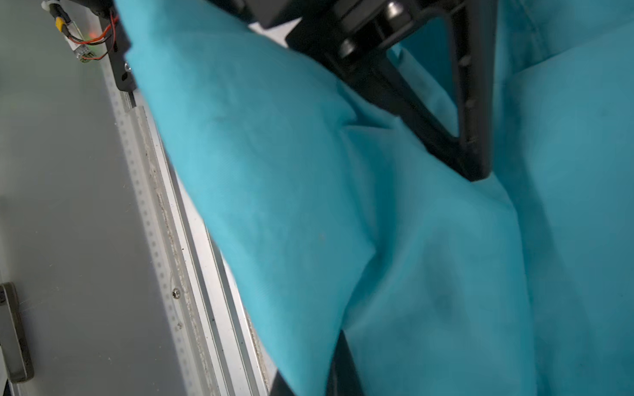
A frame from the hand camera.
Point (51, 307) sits 42 centimetres from the camera.
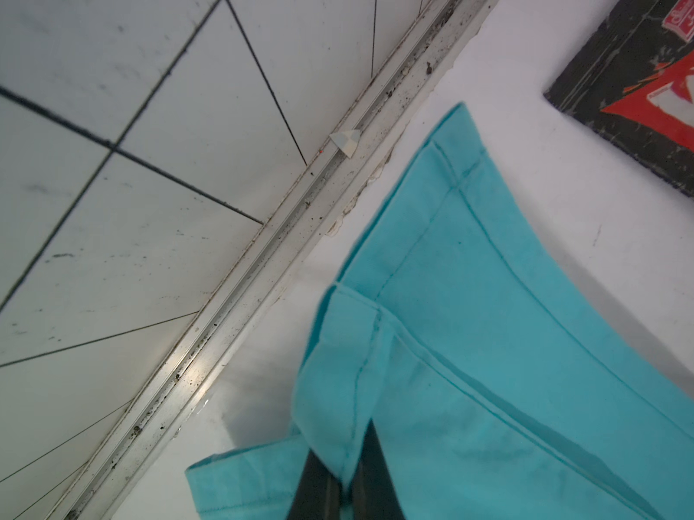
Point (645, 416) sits 16 centimetres from the camera.
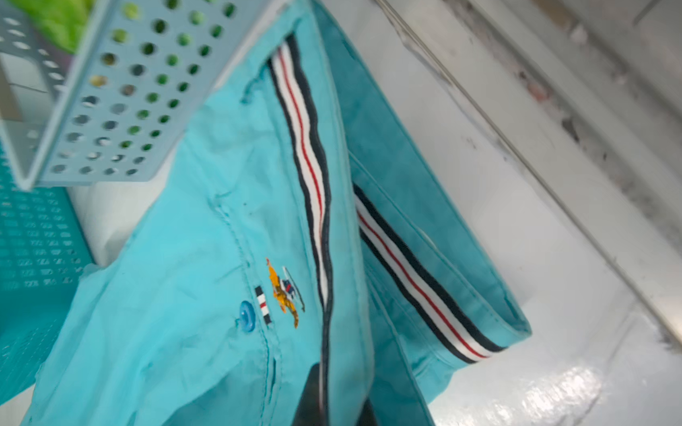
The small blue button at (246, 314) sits 16 centimetres from the camera.
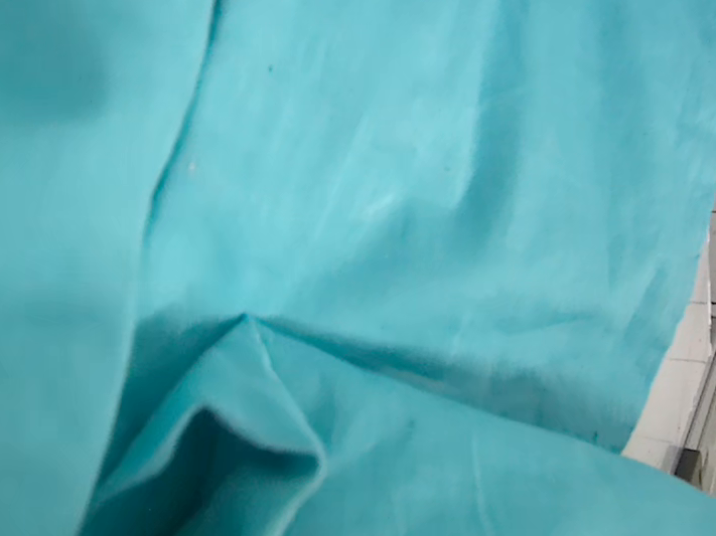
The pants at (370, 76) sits 11 centimetres from the camera.
